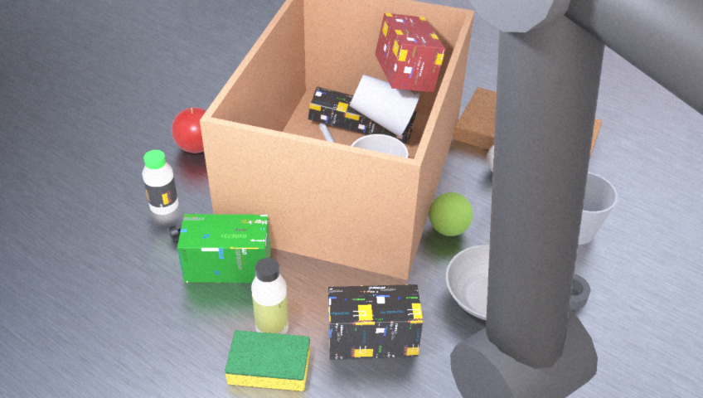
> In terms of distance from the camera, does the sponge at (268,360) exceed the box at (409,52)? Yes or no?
no
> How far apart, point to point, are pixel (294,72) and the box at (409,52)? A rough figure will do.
1 ft or so.
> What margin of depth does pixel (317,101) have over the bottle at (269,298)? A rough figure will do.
Approximately 1 ft.
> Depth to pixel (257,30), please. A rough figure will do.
5 ft, roughly.
